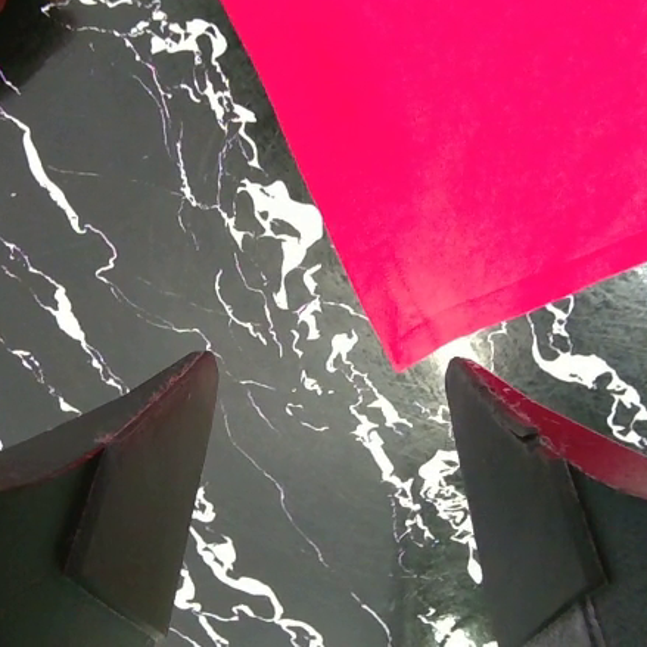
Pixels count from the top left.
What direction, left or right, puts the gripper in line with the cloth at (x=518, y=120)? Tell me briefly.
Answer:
Easy: right.
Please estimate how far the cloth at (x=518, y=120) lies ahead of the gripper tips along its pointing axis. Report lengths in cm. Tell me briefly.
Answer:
11 centimeters or so.
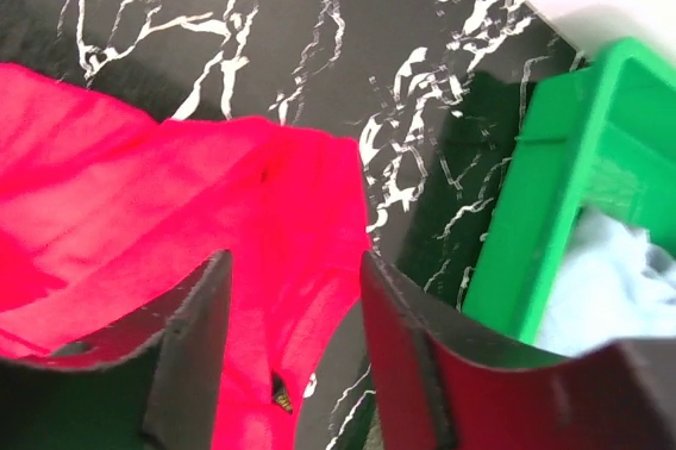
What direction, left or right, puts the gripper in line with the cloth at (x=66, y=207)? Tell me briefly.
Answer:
Easy: left.
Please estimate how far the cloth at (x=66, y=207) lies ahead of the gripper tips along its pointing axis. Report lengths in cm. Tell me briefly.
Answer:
4 centimeters or so.
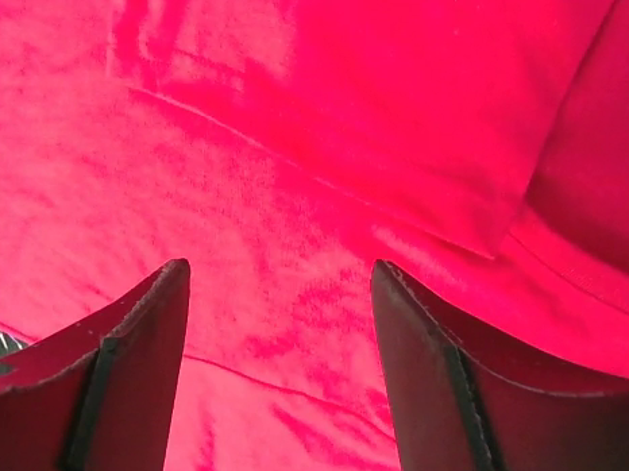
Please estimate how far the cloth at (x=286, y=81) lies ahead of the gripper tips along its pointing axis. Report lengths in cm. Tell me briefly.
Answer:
9 centimeters or so.
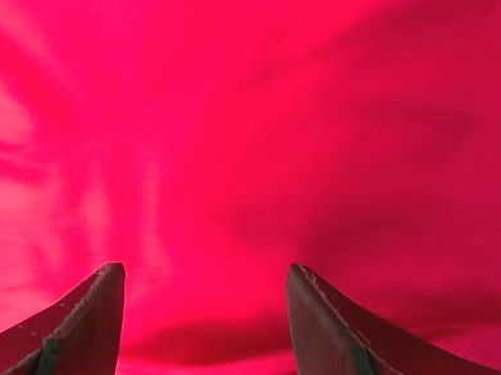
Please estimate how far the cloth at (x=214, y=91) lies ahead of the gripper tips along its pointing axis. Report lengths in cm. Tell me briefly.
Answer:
5 centimeters or so.
